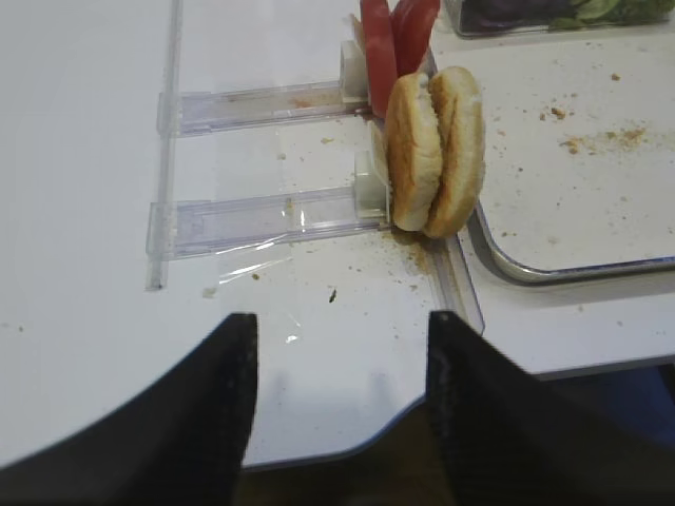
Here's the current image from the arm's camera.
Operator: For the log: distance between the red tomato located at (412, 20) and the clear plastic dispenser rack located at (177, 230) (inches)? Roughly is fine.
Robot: 8 inches
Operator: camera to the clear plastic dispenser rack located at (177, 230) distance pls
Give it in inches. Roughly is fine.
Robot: 13 inches
